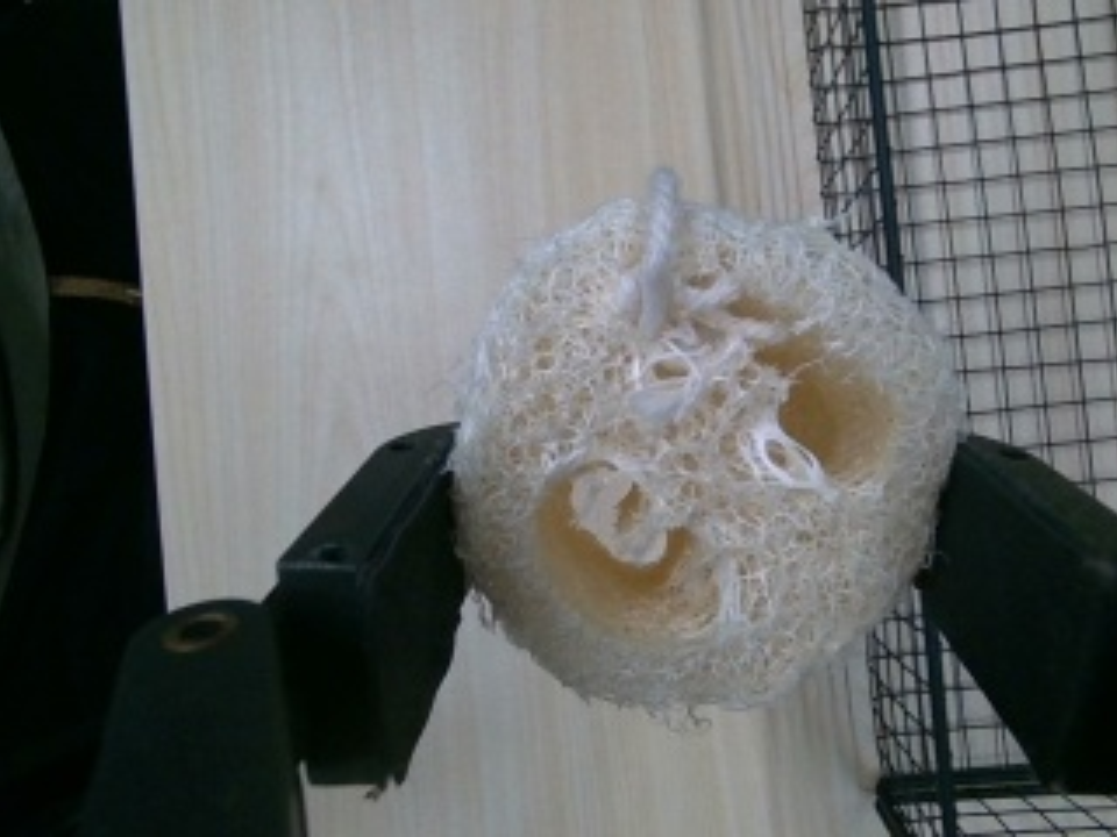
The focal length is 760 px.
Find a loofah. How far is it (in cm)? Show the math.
Location: (710, 392)
Endpoints: (623, 702), (767, 225)
Size in pixels = √((767 - 623)² + (702 - 225)²) = 498 px
Actual size ≈ 5.2 cm
Depth = focal length × actual size / size in pixels = 760 × 5.2 / 498 = 7.9 cm
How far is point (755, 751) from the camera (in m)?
0.257
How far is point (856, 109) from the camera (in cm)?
26.2
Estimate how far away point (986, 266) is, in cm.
25.8
